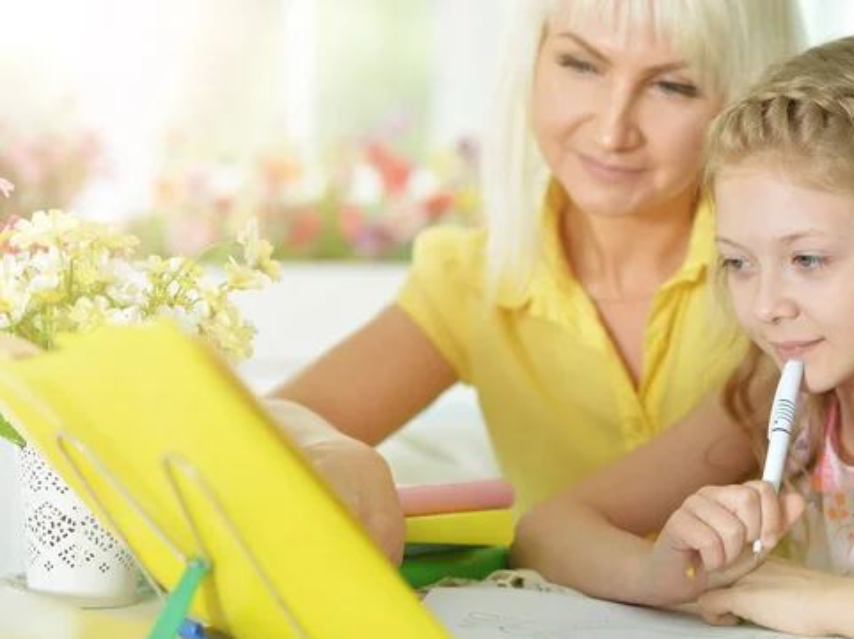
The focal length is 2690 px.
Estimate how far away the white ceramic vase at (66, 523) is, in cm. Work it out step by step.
Edge pixels: (19, 466), (138, 597)
True span ≈ 12.2 cm
Apparent span = √((138 − 19)² + (597 − 466)²) = 177 px
Distance from the camera = focal length × true span / apparent span = 2690 × 12.2 / 177 = 185.4 cm
